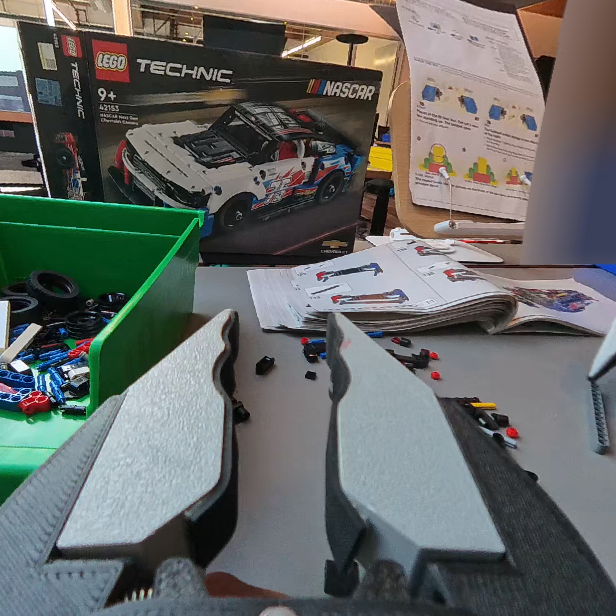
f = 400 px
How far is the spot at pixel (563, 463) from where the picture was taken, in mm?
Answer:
The camera is 268 mm from the spot at pixel (563, 463).
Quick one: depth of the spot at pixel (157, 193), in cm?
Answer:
Roughly 58.8 cm from the viewpoint.
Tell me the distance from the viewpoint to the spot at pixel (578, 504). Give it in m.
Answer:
I'd say 0.235 m.
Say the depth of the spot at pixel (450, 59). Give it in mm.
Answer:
Somewhere near 716 mm.
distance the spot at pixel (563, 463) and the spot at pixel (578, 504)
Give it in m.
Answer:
The distance is about 0.037 m.
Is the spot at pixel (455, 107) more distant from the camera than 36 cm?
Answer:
Yep.
